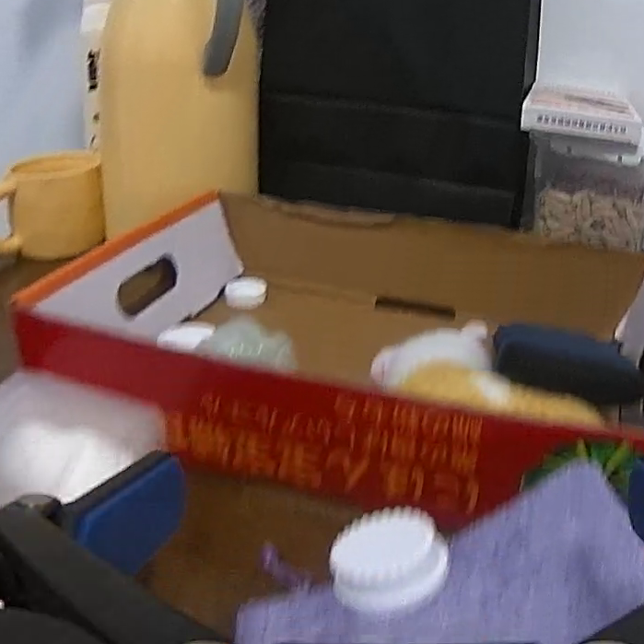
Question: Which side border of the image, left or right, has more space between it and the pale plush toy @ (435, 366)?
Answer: left

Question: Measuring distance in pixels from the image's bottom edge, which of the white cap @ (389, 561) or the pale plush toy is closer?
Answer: the white cap

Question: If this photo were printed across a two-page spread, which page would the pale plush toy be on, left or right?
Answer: right

